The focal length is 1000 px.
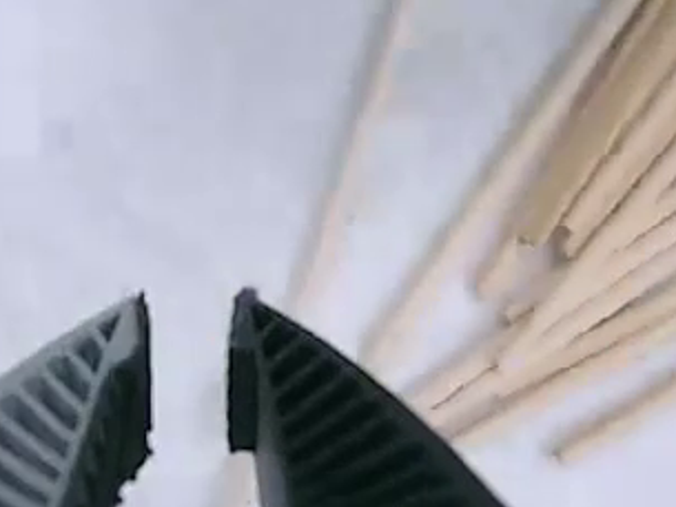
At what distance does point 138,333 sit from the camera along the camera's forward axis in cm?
12.3

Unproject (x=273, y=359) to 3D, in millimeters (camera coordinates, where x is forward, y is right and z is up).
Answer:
(120, -8, -13)

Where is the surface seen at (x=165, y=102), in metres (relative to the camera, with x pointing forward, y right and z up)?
(0.251, -0.044, 0.038)

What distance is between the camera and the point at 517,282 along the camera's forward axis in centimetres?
25.4

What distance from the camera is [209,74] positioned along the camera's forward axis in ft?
0.82

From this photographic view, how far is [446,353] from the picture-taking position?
0.26 metres

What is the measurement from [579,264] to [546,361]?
26 millimetres

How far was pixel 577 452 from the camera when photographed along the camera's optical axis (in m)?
0.26

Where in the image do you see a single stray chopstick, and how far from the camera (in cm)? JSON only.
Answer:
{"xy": [362, 122], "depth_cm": 24.9}

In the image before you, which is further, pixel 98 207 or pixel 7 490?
pixel 98 207

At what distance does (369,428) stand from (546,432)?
0.16 metres

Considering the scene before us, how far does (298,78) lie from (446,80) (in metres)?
0.04

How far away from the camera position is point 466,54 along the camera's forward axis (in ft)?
0.80

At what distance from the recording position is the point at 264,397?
115 mm

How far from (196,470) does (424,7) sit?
5.29 inches

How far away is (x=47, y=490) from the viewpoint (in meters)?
0.10

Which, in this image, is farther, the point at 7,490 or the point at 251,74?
the point at 251,74
